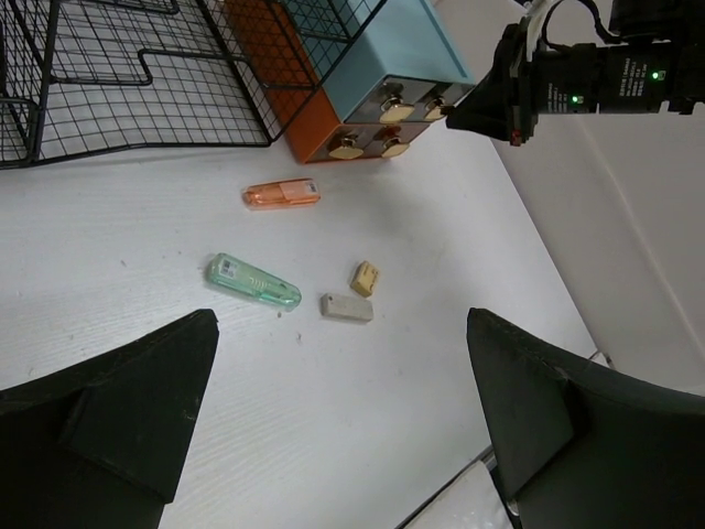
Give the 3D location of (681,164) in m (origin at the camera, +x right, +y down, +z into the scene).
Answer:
(0.481, -0.156, 0.630)

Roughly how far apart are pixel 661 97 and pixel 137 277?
1.461 ft

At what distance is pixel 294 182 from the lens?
0.44m

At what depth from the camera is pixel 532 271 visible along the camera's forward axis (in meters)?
0.71

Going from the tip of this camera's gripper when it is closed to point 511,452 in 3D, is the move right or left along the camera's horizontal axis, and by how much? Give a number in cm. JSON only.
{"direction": "right", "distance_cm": 4.6}

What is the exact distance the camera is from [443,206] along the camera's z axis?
0.62 m

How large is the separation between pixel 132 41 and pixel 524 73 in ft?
1.20

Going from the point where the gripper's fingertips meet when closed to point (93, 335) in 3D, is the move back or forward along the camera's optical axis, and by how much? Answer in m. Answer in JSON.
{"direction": "forward", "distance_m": 0.139}

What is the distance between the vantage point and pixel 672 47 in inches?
13.45

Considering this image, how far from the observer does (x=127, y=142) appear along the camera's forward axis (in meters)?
0.36

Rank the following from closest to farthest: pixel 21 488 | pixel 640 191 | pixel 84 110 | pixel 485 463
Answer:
pixel 21 488, pixel 84 110, pixel 485 463, pixel 640 191

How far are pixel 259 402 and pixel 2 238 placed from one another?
0.685 feet

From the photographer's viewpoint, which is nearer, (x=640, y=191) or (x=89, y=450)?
(x=89, y=450)

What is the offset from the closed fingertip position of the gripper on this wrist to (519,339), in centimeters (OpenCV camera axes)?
(4.7, 0.1, -4.2)

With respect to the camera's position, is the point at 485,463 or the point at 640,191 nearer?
the point at 485,463

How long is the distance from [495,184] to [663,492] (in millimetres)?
742

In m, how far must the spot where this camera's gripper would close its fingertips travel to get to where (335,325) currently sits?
0.27

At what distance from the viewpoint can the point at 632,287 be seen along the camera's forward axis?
0.70m

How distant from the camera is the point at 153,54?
1.309ft

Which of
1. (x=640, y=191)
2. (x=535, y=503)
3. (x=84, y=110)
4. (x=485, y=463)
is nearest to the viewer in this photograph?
(x=535, y=503)

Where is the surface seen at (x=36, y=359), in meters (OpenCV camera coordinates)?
(-0.198, 0.055, 0.265)

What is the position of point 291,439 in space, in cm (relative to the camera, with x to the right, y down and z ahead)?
(-5.2, 13.5, 34.5)

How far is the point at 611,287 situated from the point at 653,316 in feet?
0.25

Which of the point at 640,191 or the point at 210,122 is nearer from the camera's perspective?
the point at 210,122

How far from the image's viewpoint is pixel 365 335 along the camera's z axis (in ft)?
1.43

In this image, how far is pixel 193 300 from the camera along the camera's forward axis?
34.1 cm

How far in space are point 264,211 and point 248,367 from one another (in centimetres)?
15.4
